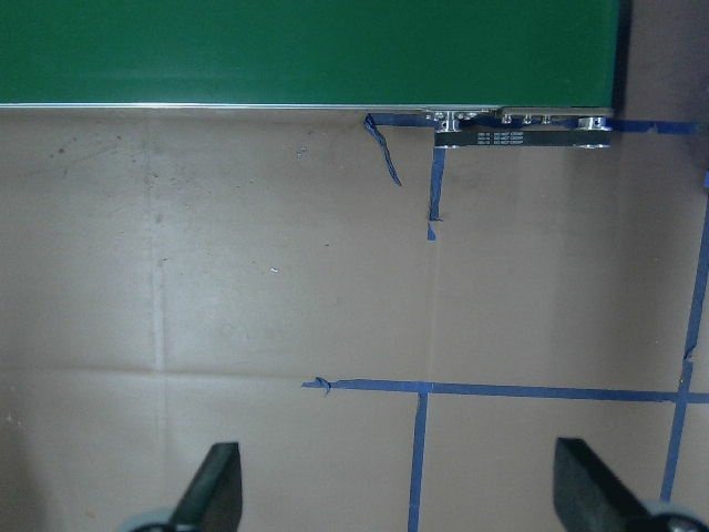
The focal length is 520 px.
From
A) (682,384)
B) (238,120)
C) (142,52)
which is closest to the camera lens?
(142,52)

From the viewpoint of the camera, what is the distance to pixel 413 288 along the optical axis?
46.6cm

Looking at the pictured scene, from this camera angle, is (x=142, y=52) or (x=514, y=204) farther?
(x=514, y=204)

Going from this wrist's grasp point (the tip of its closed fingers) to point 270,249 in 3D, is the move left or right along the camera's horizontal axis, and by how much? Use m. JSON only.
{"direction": "left", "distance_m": 0.089}

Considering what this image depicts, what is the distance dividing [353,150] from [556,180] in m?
0.177

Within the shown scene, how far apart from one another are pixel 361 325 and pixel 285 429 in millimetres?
127

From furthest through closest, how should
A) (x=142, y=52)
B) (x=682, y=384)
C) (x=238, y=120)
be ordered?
(x=682, y=384) → (x=238, y=120) → (x=142, y=52)

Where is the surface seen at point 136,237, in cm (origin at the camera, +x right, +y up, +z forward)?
(-19.8, 2.6, 46.5)

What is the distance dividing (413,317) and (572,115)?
21.2 cm

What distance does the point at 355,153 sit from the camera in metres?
0.446

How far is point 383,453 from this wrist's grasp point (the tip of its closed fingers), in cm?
35.6

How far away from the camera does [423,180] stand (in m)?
0.448

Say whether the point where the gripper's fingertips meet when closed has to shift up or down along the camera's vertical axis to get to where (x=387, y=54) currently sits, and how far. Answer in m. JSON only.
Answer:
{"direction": "up", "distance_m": 0.207}

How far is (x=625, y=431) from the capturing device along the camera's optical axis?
483 mm

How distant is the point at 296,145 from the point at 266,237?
85 millimetres

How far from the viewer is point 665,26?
41.9 cm

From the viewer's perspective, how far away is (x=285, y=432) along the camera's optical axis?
49.4 centimetres

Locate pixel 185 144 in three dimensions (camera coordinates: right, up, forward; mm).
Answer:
(-149, 106, 449)

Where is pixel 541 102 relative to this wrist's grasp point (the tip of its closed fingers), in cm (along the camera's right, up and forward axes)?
(11.9, 17.3, 20.4)

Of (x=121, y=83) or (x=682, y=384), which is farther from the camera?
(x=682, y=384)

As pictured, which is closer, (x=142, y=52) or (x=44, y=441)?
(x=142, y=52)

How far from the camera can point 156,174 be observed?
1.490ft

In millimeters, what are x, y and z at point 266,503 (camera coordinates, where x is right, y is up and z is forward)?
(-89, -234, 507)

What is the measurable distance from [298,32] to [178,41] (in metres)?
0.086

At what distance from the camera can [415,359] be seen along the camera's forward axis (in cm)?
47.7

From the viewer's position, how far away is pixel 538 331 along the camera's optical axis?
46.9cm

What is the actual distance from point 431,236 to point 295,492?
282 millimetres
